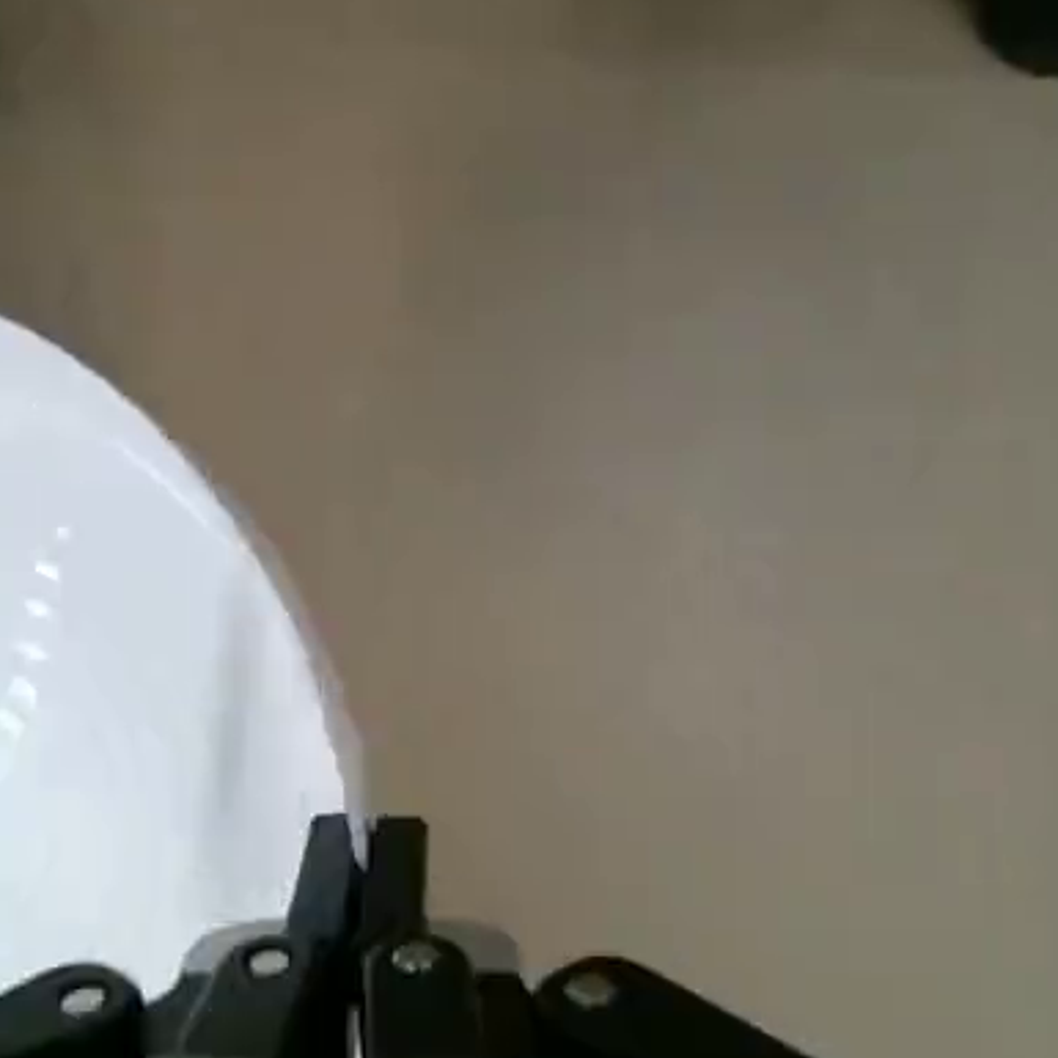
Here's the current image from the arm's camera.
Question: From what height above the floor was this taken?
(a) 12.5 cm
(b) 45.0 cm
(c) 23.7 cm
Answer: (b)

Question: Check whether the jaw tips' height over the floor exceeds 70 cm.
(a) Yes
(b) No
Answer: (b)

